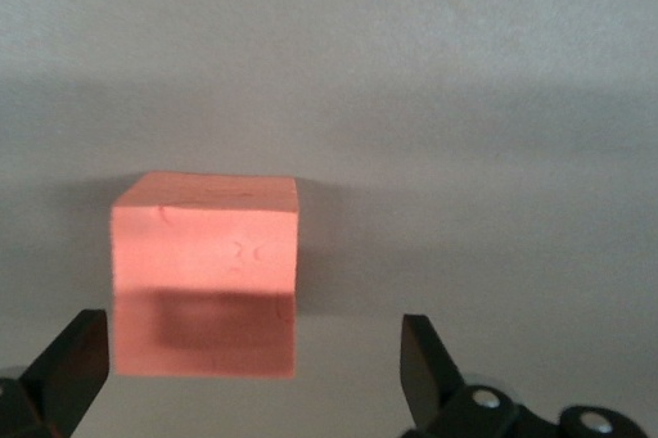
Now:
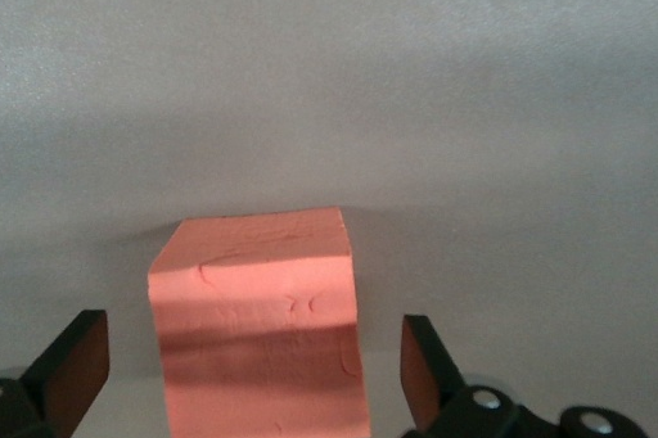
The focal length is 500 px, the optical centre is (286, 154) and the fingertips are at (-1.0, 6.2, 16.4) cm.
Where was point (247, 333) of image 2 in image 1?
[196, 271]
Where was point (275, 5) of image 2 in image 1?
out of view
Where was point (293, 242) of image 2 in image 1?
[248, 198]
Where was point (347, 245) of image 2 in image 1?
[295, 206]
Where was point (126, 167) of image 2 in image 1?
[102, 115]
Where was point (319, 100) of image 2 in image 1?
[289, 77]
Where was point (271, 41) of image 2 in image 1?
[253, 17]
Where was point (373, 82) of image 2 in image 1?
[340, 68]
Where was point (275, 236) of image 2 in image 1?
[232, 193]
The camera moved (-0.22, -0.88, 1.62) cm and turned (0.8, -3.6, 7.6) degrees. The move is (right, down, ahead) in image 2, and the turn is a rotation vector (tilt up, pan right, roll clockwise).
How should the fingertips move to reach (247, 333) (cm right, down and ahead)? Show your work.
Same point in image 1: (196, 271)
Lens distortion: small
Corrected for the turn = (196, 271) rotated by (-0.8, 3.6, -7.6) degrees = (244, 286)
Disparity in y = 286 - 333 = -47 px
Pixels from centre = 286 - 154 = 132 px
Depth = (focal length * move down - pixels from centre * move ahead) / disparity = (500 * (-0.88) - 132 * 1.62) / (-47) = (-440 - 213.84) / (-47) = -653.84 / (-47) = 13.9 cm
Right of the camera = (x - centre x) * depth / focal length = (247 - 286) * 13.9 / 500 = -1.1 cm
Down from the camera = (y - centre y) * depth / focal length = (333 - 154) * 13.9 / 500 = 5.0 cm
Offset = (right, down, depth) - fingertips = (-1.1, 5.0, 13.9) - (-1.0, 6.2, 16.4) = (-0.1, -1.2, -2.5) cm
If I closed now, would that point be between the fingertips? maybe
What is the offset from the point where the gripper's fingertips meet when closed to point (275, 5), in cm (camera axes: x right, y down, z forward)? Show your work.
Same point in image 1: out of view, so can't triangulate
Estimated depth: about 18.2 cm
Right of the camera = (x - centre x) * depth / focal length = (275 - 286) * 18.2 / 500 = -0.4 cm
Down from the camera = (y - centre y) * depth / focal length = (5 - 154) * 18.2 / 500 = -5.4 cm
Offset = (right, down, depth) - fingertips = (-0.4, -5.4, 18.2) - (-1.0, 6.2, 16.4) = (0.6, -11.6, 1.8) cm
If I closed now, would that point be between the fingertips? no
